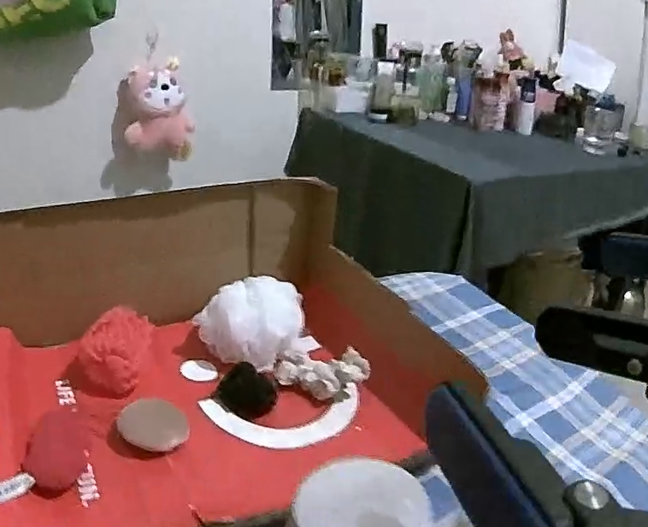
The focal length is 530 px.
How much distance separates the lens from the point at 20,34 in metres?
0.889

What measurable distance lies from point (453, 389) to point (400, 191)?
3.424 feet

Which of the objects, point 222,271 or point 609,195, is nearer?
point 222,271

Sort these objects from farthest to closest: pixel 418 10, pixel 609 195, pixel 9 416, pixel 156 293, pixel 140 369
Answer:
pixel 418 10, pixel 609 195, pixel 156 293, pixel 140 369, pixel 9 416

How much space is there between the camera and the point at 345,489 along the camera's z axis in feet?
0.670

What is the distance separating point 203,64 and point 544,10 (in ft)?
4.680

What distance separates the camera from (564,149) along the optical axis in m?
1.356

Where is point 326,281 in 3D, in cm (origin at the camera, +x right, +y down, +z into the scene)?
(0.3, 1.9, 53.5)

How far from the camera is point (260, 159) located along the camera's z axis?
4.813ft

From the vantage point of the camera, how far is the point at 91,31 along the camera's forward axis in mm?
1081

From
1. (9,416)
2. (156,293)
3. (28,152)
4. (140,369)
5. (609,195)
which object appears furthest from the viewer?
(609,195)

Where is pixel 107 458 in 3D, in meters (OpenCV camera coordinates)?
(-0.150, 0.144, 0.338)

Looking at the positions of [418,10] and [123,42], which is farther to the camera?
[418,10]

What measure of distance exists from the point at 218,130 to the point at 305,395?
107.6 centimetres

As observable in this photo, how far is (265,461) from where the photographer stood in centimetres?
36.1

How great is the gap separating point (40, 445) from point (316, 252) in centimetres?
33.0

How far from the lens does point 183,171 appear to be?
1362mm

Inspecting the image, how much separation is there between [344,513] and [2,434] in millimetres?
263

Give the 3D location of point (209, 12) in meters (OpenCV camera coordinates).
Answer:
(-0.273, -0.644, 1.212)

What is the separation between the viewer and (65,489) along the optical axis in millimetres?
303

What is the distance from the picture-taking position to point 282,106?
1433 mm

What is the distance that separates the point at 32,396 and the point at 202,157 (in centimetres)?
108.1

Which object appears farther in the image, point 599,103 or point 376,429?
point 599,103
